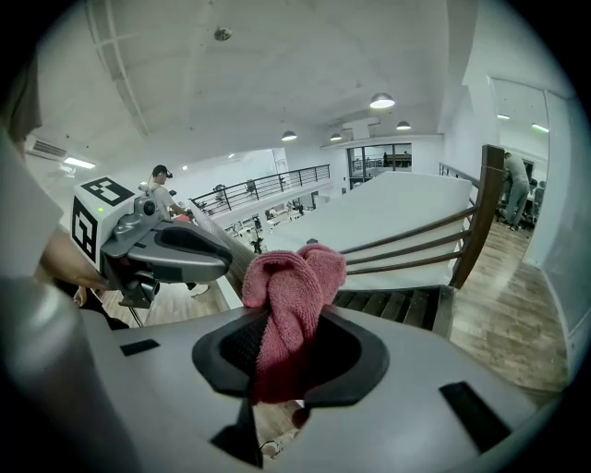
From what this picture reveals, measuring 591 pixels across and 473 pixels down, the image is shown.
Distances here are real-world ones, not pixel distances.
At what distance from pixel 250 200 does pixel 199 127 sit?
3500 mm

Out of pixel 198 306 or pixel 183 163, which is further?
pixel 183 163

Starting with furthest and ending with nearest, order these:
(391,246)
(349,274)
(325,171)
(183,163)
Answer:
(325,171) > (183,163) > (349,274) > (391,246)

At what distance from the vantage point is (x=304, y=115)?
4.866 meters

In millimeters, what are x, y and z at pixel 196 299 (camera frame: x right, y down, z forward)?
(-1343, 934, 1611)

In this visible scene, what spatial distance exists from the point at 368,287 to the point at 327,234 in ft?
3.475

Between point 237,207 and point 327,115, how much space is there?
5.707 meters

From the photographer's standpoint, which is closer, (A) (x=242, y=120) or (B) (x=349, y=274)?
(B) (x=349, y=274)

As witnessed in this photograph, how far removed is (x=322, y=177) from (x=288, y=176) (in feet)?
9.365

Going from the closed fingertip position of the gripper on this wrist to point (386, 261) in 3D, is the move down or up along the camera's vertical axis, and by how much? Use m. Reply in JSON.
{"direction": "down", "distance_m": 0.314}

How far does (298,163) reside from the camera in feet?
22.812

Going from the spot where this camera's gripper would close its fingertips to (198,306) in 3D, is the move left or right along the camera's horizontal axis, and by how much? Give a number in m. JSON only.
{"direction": "left", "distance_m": 1.244}

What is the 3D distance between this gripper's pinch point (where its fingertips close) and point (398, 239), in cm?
167.6

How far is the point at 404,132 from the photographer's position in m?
4.265

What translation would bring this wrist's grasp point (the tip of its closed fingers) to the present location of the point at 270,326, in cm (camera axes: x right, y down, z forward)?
(-1.1, 2.3, -0.6)

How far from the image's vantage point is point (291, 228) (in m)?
3.045

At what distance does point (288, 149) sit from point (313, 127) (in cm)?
178.9

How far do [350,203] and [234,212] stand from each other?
4.507 metres

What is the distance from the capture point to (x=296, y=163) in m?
6.861

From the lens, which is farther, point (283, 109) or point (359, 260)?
point (283, 109)

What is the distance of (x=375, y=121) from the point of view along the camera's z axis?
4.278m

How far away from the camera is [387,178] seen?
48.04 inches

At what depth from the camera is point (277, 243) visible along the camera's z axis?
3935 mm

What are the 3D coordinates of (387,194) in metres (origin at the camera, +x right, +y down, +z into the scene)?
(0.989, -0.400, 1.282)

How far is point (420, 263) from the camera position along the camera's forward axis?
3.919ft

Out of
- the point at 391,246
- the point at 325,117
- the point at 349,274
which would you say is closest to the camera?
the point at 391,246

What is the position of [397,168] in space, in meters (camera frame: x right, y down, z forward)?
(5.292, -3.244, 5.769)
